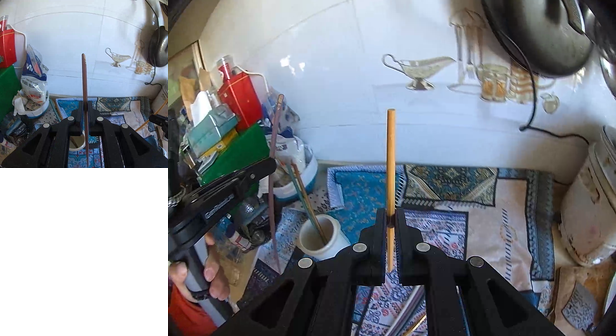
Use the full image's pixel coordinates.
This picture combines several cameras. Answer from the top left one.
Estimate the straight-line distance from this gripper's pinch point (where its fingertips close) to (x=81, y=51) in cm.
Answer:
24.1

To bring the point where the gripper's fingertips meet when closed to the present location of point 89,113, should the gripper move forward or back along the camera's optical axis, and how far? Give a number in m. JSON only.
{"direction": "back", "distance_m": 0.041}

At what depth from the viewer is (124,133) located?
0.181 feet

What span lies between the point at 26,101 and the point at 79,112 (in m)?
0.374

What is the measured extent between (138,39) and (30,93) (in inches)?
21.16

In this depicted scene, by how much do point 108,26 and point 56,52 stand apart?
239 mm

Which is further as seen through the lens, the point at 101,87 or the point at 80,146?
the point at 101,87

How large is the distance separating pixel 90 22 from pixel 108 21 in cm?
7.3

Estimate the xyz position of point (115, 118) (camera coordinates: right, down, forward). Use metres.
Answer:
(0.176, 0.194, 0.399)

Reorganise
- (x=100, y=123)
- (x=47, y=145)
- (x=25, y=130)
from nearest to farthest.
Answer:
(x=47, y=145) < (x=100, y=123) < (x=25, y=130)

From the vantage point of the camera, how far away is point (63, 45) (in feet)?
0.948

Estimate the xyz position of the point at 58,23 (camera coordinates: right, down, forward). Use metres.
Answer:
(-0.102, -0.234, 0.233)

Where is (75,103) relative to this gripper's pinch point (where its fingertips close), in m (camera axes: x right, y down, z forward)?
(-0.053, 0.081, 0.323)

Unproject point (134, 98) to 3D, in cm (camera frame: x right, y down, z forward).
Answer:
(34.0, 9.8, 45.5)

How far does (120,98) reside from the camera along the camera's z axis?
446 millimetres

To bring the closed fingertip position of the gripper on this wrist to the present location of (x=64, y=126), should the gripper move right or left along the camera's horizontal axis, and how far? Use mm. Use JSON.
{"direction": "left", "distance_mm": 22}

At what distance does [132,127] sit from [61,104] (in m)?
0.439

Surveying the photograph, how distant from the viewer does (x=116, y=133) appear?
6.2cm

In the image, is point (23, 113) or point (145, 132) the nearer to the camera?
point (23, 113)

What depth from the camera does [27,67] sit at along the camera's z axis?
21.9 centimetres

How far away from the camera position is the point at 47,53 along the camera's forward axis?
12.01 inches

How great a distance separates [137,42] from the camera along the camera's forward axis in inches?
10.25

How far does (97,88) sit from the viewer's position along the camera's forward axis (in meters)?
0.416

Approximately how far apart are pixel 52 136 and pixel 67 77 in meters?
0.330

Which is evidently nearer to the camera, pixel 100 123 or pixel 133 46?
pixel 100 123

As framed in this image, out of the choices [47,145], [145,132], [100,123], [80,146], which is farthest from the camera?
[145,132]

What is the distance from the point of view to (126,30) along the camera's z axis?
9.40 inches
